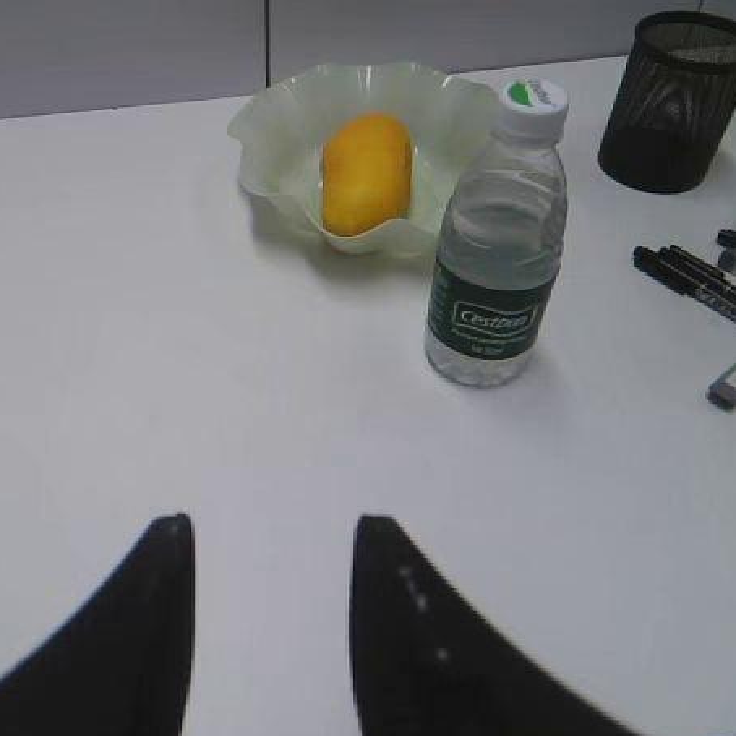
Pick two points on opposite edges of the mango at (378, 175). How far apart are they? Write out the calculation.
Physical size ≈ 5.8 cm
Endpoints: (323, 175), (410, 175)
Size in the image = 410 - 323 = 87 px
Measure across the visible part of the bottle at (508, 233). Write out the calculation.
Physical size ≈ 5.7 cm
Endpoints: (442, 223), (561, 241)
Size in the image = √((561 - 442)² + (241 - 223)²) = 120 px
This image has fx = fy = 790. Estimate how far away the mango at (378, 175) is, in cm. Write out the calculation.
Distance from the camera = focal length · physical size / size in the image = 790 · 5.8 / 87 = 52.7 cm
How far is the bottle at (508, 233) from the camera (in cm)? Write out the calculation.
Distance from the camera = focal length · physical size / size in the image = 790 · 5.7 / 120 = 37.5 cm
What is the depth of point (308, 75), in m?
0.606
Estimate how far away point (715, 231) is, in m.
0.546
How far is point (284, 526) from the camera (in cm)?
39.6
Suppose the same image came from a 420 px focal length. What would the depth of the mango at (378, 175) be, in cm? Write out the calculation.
Distance from the camera = focal length · physical size / size in the image = 420 · 5.8 / 87 = 28.0 cm
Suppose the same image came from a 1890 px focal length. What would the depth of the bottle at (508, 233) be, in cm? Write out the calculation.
Distance from the camera = focal length · physical size / size in the image = 1890 · 5.7 / 120 = 89.8 cm
